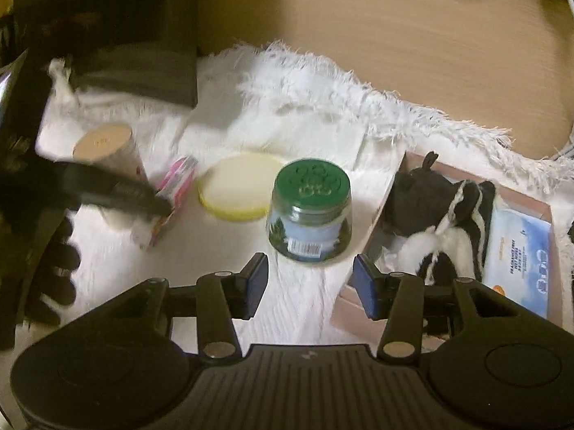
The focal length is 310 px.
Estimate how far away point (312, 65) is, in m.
0.362
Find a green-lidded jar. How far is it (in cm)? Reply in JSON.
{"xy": [311, 210], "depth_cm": 23.8}
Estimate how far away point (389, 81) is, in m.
0.381
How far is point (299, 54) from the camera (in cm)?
36.9
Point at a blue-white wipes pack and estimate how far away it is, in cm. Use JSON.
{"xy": [517, 260], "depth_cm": 24.6}
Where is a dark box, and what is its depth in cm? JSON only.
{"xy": [142, 15], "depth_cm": 29.8}
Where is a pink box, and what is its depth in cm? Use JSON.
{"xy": [543, 210], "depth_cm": 28.4}
